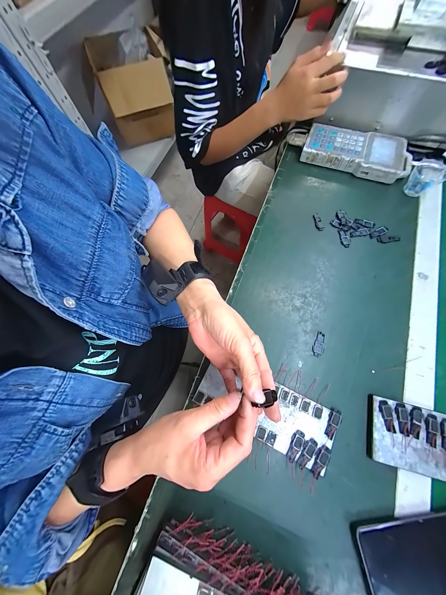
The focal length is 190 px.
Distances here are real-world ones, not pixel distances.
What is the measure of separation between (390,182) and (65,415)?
0.666 metres

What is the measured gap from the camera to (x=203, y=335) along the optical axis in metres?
0.240

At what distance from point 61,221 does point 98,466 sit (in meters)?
0.248

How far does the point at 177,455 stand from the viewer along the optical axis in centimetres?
17.7

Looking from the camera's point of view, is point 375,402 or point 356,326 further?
point 356,326

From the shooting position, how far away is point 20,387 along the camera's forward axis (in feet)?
0.540

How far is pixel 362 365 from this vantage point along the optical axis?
0.302 meters

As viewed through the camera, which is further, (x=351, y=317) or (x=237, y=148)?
(x=237, y=148)

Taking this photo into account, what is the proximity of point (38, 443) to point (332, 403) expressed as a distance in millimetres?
343

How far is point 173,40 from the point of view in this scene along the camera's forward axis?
0.415 meters

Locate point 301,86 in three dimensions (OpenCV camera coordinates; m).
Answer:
(0.155, -0.415, 0.378)

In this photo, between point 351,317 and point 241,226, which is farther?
point 241,226

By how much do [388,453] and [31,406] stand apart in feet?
1.364

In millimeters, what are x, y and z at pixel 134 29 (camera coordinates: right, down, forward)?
(-398, -1199, 861)

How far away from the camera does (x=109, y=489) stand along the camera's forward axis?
195 mm

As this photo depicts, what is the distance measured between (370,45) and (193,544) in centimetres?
87.0

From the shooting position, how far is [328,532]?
0.242 m

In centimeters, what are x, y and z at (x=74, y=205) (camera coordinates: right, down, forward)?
(-14.2, -8.8, 18.4)

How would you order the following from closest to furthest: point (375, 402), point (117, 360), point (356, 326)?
1. point (117, 360)
2. point (375, 402)
3. point (356, 326)

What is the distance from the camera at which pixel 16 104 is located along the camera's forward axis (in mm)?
152

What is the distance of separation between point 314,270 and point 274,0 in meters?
0.615

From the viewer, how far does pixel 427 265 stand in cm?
35.0

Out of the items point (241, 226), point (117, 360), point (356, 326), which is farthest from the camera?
point (241, 226)
